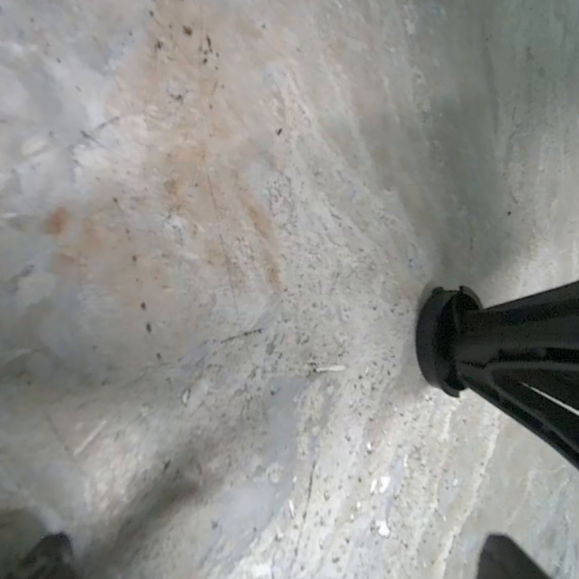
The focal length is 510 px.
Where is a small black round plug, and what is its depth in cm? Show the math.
Position in the image: (439, 342)
Endpoints: (433, 386), (453, 289)
Size in the image = √((453 - 433)² + (386 - 289)²) = 99 px
Physical size ≈ 3.2 cm
Depth = focal length · physical size / size in the image = 510 · 3.2 / 99 = 16.5 cm
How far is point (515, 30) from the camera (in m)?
0.234
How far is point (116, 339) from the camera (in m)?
0.108
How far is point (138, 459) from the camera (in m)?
0.110
